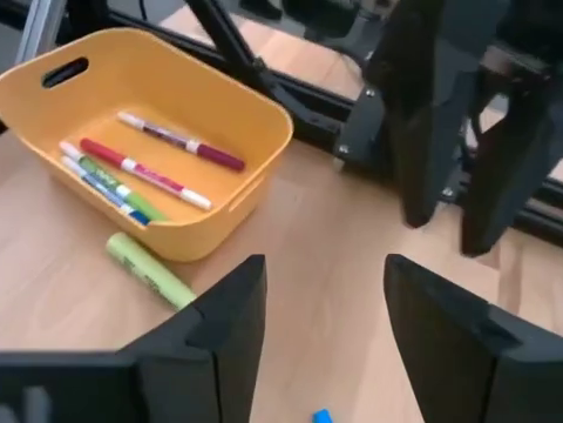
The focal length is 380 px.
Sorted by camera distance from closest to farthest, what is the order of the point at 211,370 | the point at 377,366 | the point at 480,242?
the point at 211,370, the point at 480,242, the point at 377,366

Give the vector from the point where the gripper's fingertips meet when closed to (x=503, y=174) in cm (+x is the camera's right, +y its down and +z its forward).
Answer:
(6.7, -3.2, 2.4)

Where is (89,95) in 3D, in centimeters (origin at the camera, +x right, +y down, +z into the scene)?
(-17.6, -10.6, 35.0)

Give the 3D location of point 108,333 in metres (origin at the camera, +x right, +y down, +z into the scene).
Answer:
(-0.120, 0.084, 0.263)

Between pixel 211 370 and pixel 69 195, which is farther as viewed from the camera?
pixel 69 195

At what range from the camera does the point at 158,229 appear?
9.72 inches

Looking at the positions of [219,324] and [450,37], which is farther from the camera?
[450,37]

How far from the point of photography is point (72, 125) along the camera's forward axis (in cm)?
34.9

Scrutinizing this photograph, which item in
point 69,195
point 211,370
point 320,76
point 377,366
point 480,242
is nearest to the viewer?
point 211,370

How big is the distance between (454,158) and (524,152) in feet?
0.087

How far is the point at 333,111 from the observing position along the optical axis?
0.420 meters

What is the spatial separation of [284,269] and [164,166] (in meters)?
0.149

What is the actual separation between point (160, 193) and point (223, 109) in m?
0.094

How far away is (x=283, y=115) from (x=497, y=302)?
0.807 ft

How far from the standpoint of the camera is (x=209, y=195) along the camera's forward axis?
345mm

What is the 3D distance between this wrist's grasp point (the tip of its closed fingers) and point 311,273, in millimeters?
212

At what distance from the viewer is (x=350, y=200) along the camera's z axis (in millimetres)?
373

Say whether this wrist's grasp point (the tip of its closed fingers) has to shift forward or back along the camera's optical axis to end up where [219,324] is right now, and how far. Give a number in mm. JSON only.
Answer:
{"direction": "back", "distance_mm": 43}

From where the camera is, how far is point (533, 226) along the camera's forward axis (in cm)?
38.0

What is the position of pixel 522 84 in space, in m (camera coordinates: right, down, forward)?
(0.097, -0.051, 0.152)

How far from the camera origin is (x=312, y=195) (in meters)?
0.368

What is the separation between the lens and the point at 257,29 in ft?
1.761

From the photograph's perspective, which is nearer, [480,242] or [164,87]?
[480,242]

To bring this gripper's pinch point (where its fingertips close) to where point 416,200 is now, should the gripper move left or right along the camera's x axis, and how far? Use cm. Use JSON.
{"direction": "right", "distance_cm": 3.5}

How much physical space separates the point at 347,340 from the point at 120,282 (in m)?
0.178

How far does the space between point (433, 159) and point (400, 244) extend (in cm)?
23.7

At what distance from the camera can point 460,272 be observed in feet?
1.125
